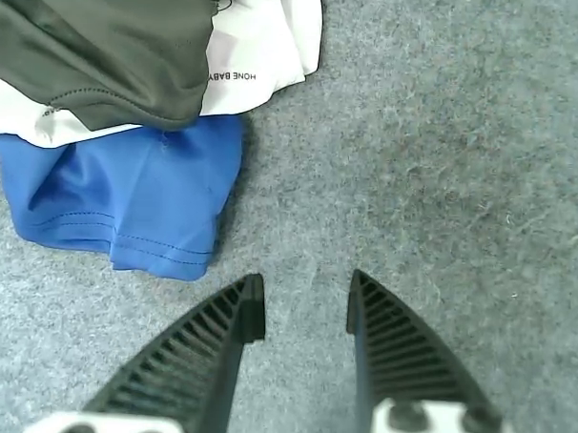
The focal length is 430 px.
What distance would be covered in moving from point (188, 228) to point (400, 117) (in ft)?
0.463

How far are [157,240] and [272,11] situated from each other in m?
0.140

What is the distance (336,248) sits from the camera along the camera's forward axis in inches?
10.16

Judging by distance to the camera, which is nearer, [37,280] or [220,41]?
[220,41]

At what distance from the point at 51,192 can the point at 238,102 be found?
117mm

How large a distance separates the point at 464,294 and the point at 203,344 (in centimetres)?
19.8

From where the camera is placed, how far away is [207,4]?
196 mm

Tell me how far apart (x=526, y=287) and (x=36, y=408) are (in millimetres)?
301

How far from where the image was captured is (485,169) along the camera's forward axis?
257mm

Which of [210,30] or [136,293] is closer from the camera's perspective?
[210,30]

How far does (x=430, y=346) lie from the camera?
97 millimetres

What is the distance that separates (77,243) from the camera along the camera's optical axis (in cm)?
26.1

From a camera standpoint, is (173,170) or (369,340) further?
(173,170)

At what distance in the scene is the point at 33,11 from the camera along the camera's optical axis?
0.203m

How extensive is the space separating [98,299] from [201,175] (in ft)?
0.349

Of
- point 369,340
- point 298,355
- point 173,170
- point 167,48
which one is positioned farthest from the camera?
point 298,355

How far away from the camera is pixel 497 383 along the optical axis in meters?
0.250

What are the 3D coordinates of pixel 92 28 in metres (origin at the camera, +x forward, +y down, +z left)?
(0.187, -0.082, 0.085)

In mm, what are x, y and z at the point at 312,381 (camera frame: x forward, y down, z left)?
(249, 95, -14)

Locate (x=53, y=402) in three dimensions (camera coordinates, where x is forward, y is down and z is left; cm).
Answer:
(26.1, 11.2, 14.2)

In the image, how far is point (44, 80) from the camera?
0.681ft

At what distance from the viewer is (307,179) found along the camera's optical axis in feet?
0.857

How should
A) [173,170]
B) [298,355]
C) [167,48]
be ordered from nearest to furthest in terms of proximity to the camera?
[167,48], [173,170], [298,355]
